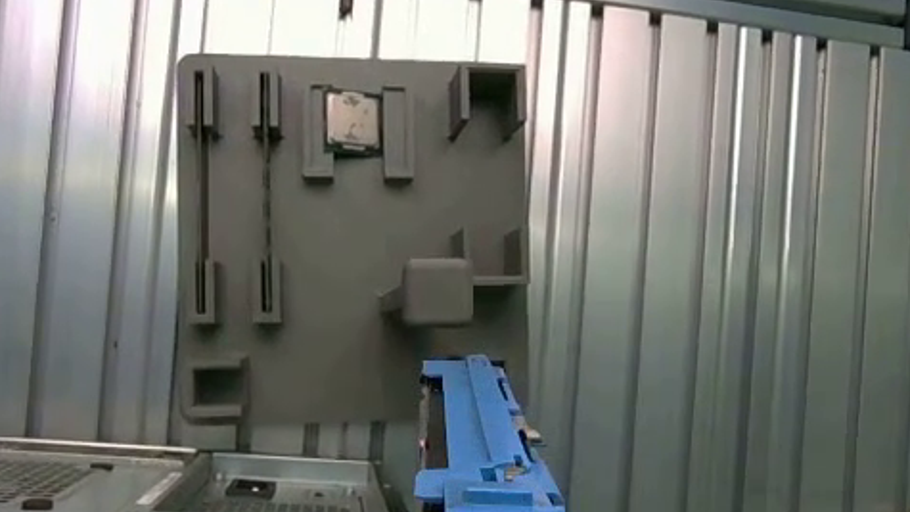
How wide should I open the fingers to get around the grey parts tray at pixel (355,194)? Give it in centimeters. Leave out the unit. 20.0
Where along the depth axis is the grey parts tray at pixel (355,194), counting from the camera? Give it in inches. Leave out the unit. 17.8
